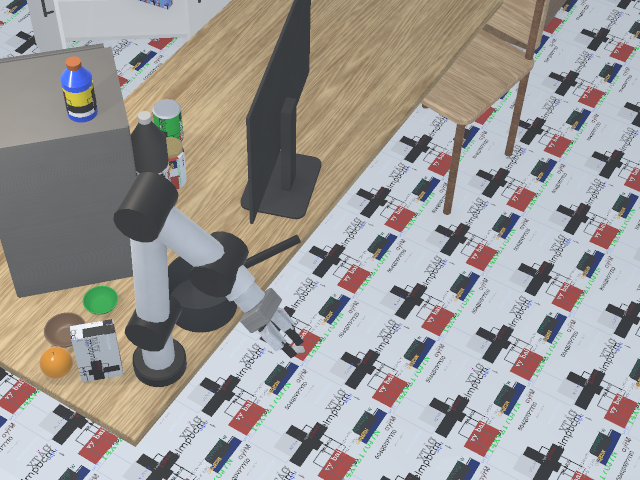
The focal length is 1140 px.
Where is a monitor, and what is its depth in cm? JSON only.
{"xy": [280, 127], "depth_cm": 274.4}
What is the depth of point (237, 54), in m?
3.255
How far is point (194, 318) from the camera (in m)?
2.581
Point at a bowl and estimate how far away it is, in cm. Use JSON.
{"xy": [61, 328], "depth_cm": 261.8}
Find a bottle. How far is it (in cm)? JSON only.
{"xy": [78, 91], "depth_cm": 230.2}
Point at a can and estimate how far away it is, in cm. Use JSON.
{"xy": [168, 118], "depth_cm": 292.7}
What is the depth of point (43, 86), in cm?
243.5
